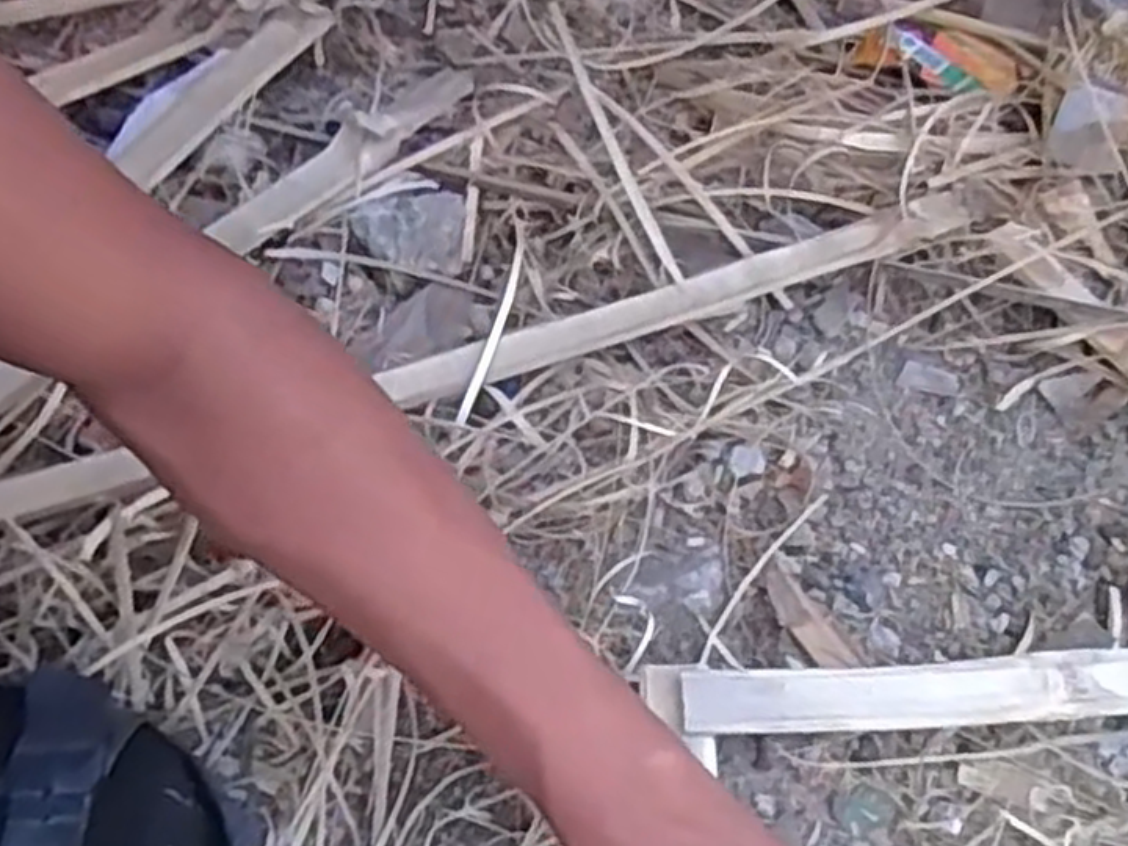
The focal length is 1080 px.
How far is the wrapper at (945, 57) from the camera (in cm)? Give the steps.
Endpoints: (862, 37), (1019, 82)
Physical span: about 9.7 cm
Span in the image = sqrt((1019 - 862)^2 + (82 - 37)^2) = 163 px
Depth = focal length * physical span / span in the image = 1080 * 9.7 / 163 = 64.3 cm
